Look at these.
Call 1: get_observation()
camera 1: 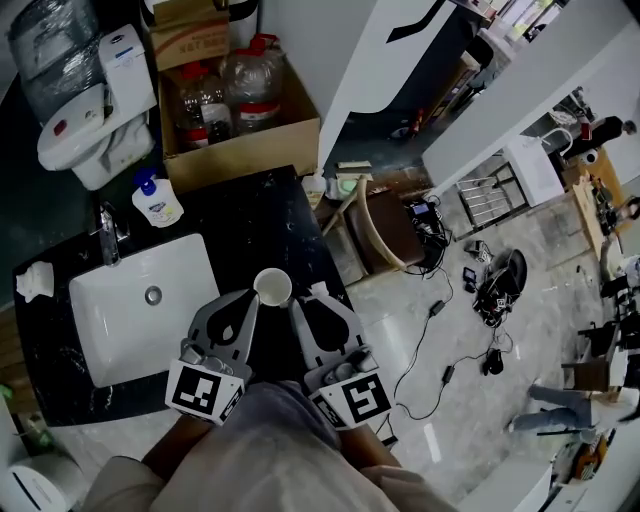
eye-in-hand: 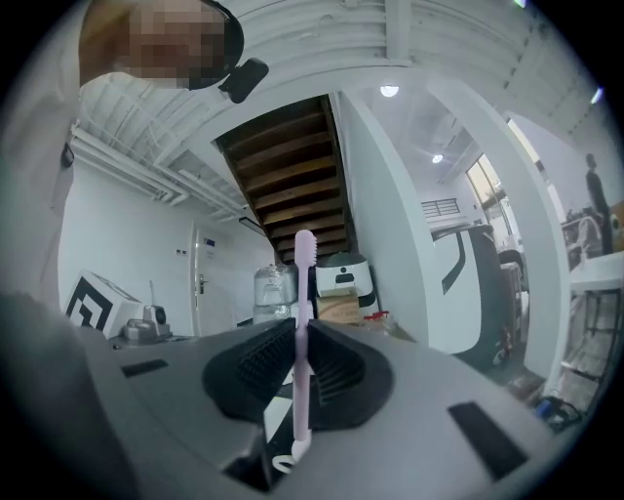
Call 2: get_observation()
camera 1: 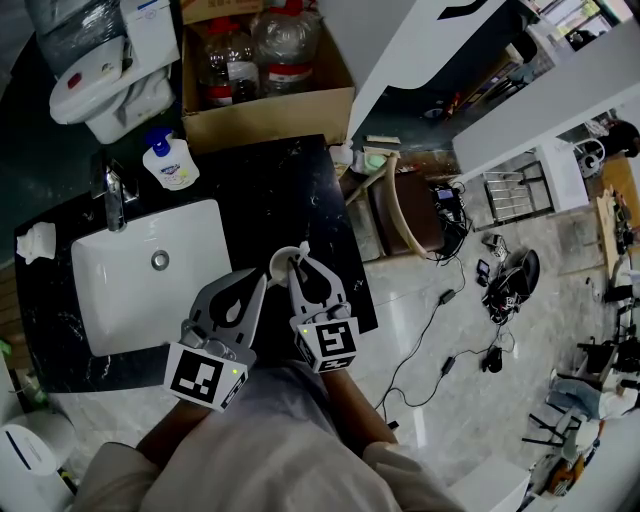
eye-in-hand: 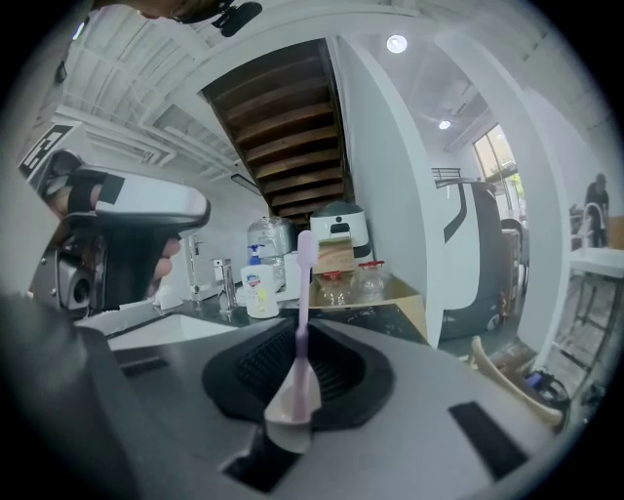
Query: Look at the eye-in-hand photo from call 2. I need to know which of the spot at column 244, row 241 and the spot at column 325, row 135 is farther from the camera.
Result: The spot at column 244, row 241
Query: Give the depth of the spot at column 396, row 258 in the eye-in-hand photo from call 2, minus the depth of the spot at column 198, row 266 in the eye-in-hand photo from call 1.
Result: -1.31m
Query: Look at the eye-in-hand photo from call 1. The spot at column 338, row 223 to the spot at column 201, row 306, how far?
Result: 2.54m
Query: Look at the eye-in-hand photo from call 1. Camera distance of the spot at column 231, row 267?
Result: 2.89m
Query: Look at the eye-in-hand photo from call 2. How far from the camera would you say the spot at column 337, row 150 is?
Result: 1.57m
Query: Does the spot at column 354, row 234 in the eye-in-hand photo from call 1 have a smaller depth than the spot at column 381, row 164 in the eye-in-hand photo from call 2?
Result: No
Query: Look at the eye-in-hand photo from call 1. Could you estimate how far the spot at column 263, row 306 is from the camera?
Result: 1.44m
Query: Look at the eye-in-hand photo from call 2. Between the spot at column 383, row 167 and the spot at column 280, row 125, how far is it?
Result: 1.22m
